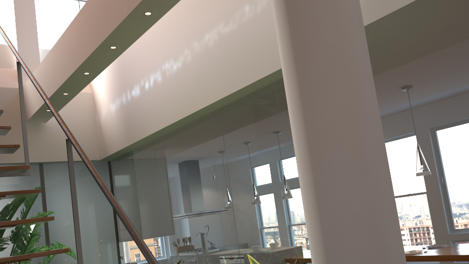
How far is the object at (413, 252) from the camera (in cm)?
501.2
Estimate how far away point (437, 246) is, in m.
5.235
